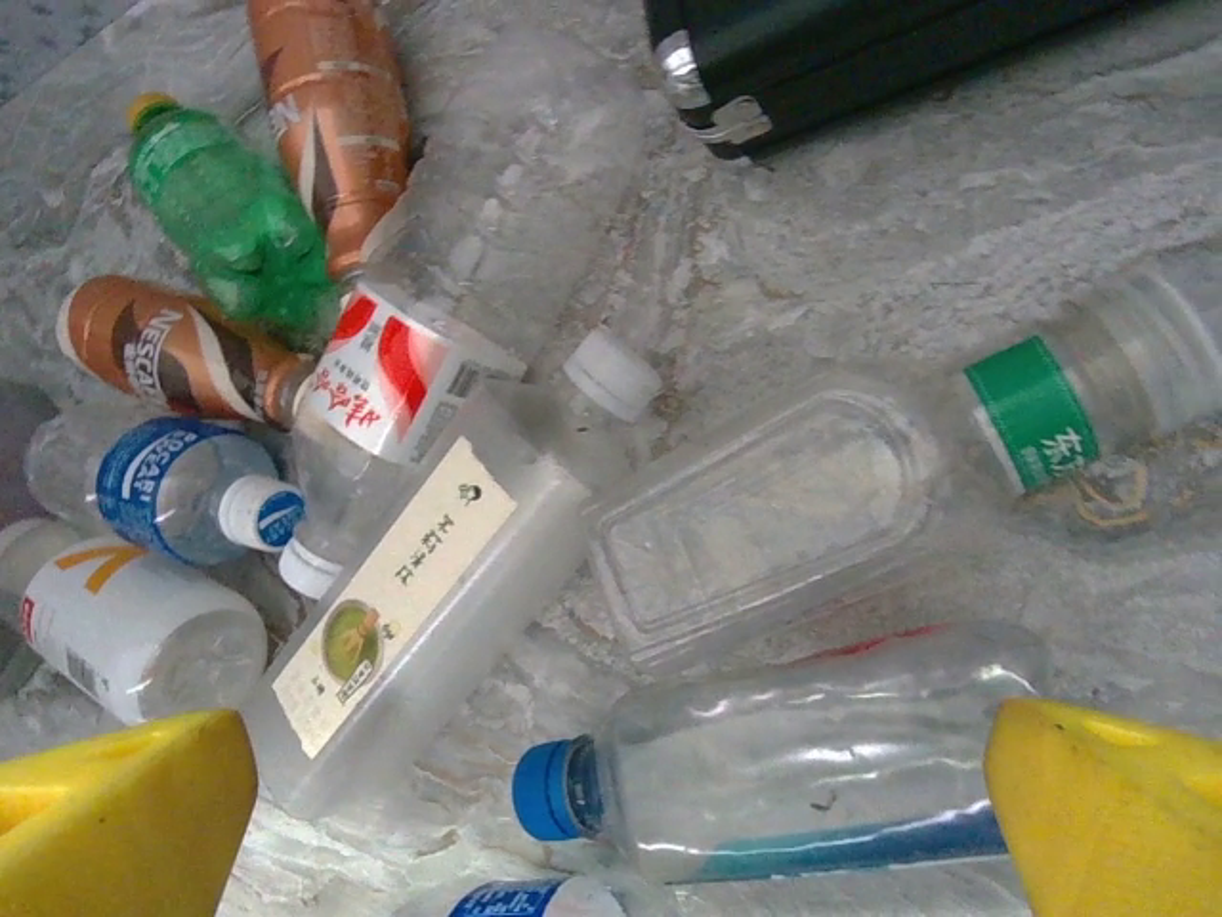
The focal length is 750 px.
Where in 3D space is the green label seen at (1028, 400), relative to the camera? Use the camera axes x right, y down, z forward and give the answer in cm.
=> (9.9, -1.4, 17.6)
